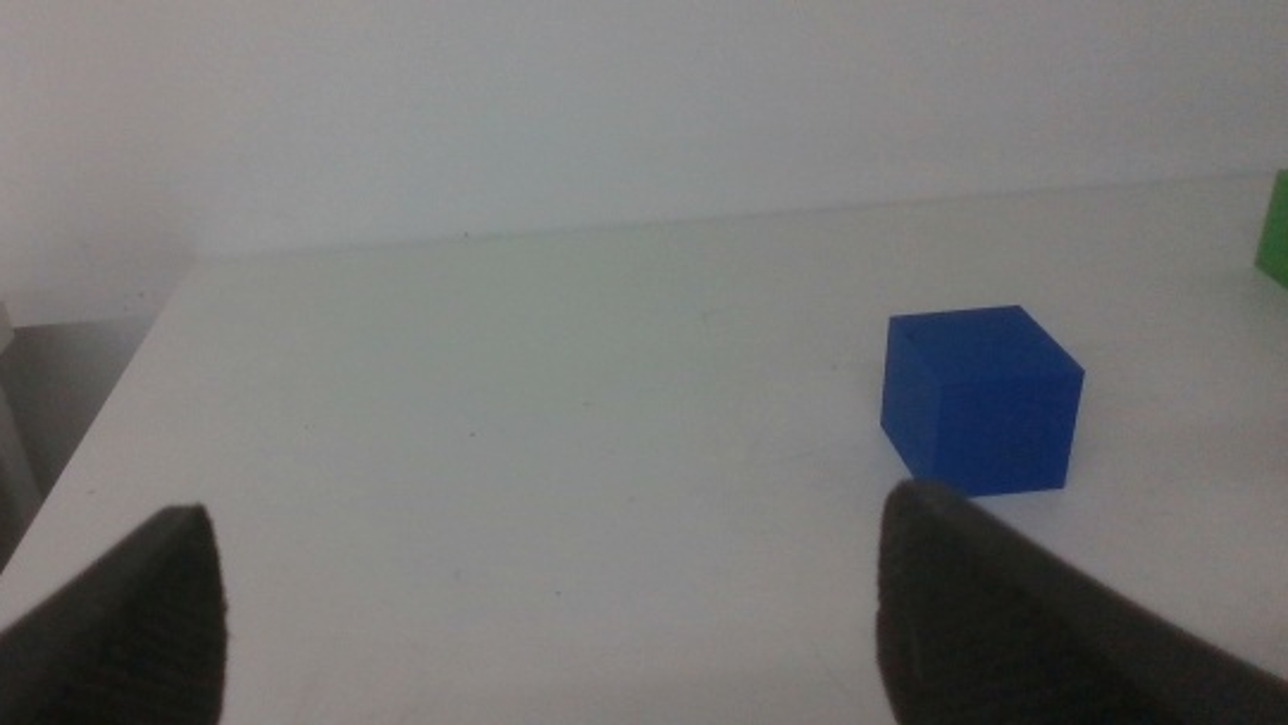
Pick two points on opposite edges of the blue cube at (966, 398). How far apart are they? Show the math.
True size ≈ 7.0 cm
Edge pixels: (882, 393), (1080, 407)
Apparent size = √((1080 - 882)² + (407 - 393)²) = 198 px
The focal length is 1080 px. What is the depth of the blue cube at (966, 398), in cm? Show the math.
Depth = focal length × true size / apparent size = 1080 × 7.0 / 198 = 38.2 cm
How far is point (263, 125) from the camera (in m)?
0.63
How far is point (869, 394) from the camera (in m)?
0.47
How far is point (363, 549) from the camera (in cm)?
40.3
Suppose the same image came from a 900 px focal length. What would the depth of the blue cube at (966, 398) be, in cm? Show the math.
Depth = focal length × true size / apparent size = 900 × 7.0 / 198 = 31.8 cm
